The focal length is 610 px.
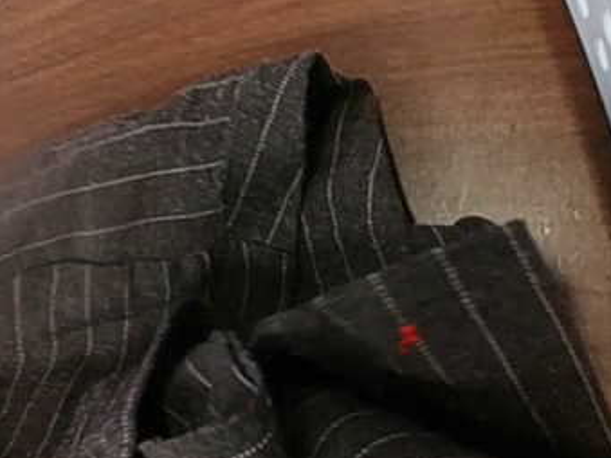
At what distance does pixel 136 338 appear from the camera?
0.16m

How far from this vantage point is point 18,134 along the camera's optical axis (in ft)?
0.70

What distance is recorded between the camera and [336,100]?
0.524 feet

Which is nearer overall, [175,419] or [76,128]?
[175,419]

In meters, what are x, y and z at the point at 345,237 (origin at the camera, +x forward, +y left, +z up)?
(0.146, -0.010, -0.002)

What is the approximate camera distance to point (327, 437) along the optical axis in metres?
0.12

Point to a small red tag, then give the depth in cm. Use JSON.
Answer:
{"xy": [406, 338], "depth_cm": 12.0}

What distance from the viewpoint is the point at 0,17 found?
22.4 centimetres

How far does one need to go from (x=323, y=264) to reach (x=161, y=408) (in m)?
0.05

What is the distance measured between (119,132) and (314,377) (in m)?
0.08

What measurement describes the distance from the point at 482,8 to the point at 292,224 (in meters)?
0.08

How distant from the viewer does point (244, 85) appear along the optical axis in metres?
0.15

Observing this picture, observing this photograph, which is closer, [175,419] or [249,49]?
[175,419]

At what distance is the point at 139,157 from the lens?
0.15m

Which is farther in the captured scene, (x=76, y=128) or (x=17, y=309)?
(x=76, y=128)

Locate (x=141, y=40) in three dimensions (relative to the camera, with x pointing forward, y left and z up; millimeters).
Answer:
(199, 57, 64)

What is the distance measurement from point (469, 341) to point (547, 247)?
0.05m

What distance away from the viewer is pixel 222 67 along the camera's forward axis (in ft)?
0.62
